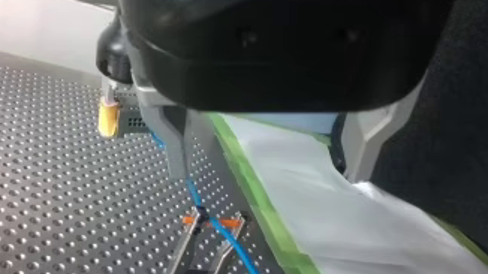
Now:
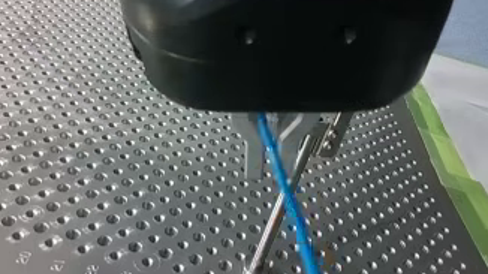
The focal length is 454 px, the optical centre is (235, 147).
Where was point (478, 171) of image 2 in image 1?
[303, 242]
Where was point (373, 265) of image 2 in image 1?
out of view
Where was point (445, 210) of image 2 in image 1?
out of view
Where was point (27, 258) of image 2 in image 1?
out of view
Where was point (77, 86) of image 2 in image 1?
out of view
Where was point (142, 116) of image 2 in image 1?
out of view
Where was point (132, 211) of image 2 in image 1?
out of view
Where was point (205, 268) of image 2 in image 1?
out of view
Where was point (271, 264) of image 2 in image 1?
out of view
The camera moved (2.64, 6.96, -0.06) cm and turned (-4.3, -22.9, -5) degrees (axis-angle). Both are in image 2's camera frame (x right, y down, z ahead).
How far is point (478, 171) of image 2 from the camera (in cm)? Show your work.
In image 1: (303, 242)
Lens distortion: small
Corrected for the turn = (303, 242) rotated by (4.3, 22.9, 5) degrees = (500, 233)
Parallax in y = 233 − 171 = 62 px
Pixels from centre = 233 − 147 = 86 px
Depth = (focal length × move down − pixels from centre × move ahead) ÷ parallax = (454 × 6.96 − 86 × (-0.06)) ÷ 62 = (3159.84 − (-5.16)) ÷ 62 = 3165 ÷ 62 = 51.0 cm
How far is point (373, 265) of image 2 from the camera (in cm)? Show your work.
In image 1: out of view, so can't triangulate
Estimated depth ≈ 34.0 cm
